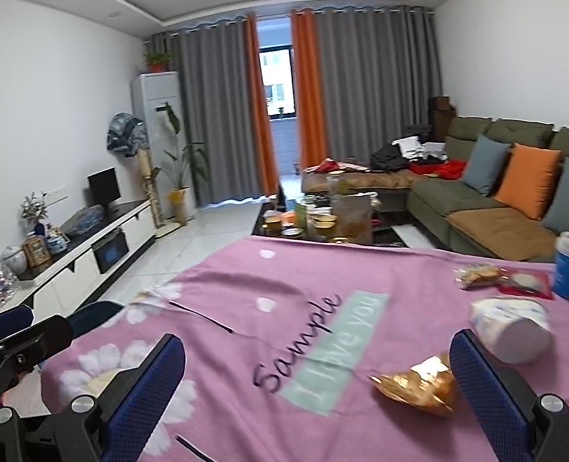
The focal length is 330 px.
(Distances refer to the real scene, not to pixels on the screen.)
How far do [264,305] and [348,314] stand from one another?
98 mm

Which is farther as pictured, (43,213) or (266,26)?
(266,26)

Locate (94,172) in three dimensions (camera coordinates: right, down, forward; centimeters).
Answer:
(-162.4, -50.5, 241.5)

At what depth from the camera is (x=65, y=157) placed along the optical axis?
204.0 cm

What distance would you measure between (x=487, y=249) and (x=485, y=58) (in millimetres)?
2041

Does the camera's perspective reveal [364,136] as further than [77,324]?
Yes

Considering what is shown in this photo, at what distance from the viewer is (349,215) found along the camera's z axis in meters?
1.19

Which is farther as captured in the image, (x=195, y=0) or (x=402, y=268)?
(x=195, y=0)

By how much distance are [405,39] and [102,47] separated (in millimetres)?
3114

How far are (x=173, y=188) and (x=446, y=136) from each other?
9.294 ft

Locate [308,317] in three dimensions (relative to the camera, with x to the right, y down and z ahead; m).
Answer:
(0.024, 0.091, 0.335)

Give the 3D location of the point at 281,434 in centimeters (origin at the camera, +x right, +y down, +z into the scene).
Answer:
(-0.5, 14.2, 19.9)

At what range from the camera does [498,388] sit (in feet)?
0.21

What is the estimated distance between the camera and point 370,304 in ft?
1.12

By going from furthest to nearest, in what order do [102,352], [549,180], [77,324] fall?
[549,180] > [77,324] > [102,352]

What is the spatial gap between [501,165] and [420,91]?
187.3 cm

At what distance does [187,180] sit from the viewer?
11.342 ft

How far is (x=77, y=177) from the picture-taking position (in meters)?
2.18

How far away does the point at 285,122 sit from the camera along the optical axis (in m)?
3.61

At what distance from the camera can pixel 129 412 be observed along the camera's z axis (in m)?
0.07

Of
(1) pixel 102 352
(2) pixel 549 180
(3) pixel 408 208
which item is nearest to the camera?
(1) pixel 102 352

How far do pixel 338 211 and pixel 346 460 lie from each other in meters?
1.07

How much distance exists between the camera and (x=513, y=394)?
0.06 meters
